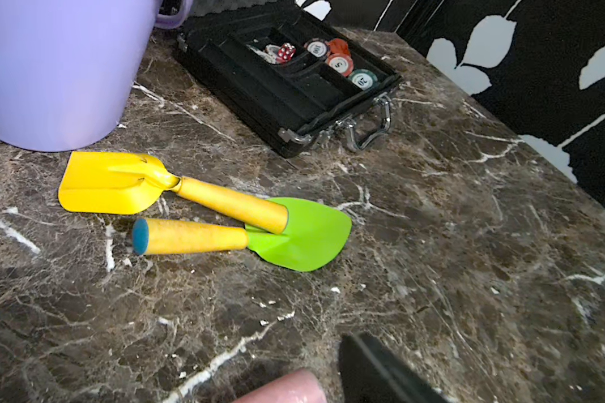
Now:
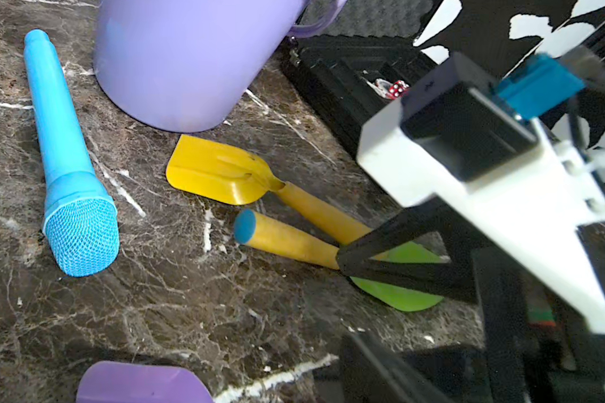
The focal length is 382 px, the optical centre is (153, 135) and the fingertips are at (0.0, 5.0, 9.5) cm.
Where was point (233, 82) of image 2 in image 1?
[112, 89]
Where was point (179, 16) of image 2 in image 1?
[28, 38]
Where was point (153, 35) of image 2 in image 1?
[12, 61]
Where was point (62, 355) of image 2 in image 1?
out of view
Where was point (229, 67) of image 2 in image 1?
[102, 76]
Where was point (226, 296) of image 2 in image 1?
[134, 312]
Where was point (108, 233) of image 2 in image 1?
out of view
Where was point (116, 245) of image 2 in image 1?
[0, 300]
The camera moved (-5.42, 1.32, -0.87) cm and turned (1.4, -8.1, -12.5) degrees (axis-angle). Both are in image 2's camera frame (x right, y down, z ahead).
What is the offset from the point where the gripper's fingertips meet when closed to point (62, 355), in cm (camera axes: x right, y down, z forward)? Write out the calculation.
In image 1: out of view, so can't triangulate
Estimated depth ≈ 22.3 cm
Right of the camera ≈ -5.3 cm
Down from the camera ≈ 12.0 cm
Offset = (right, down, depth) − fingertips = (-5.3, 12.0, 22.3) − (0.0, 5.0, 9.5) = (-5.3, 7.0, 12.8) cm
Between the fingers? no
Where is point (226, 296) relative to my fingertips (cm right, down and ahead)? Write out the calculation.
In image 1: (134, 312)
Lens distortion: small
Corrected for the turn = (134, 312) rotated by (-1.4, 8.1, 12.5) degrees = (149, 320)
Disparity in x = 149 − 226 = -77 px
Pixels from centre = 149 − 153 = -4 px
Depth = (focal length × move right − pixels from centre × move ahead) / disparity = (382 × (-5.42) − (-4) × (-0.87)) / (-77) = (-2070.44 − 3.48) / (-77) = -2073.92 / (-77) = 26.9 cm
Right of the camera ≈ 5.2 cm
Down from the camera ≈ 10.6 cm
Offset = (right, down, depth) − fingertips = (5.2, 10.6, 26.9) − (0.0, 5.0, 9.5) = (5.2, 5.6, 17.4) cm
Between the fingers? no
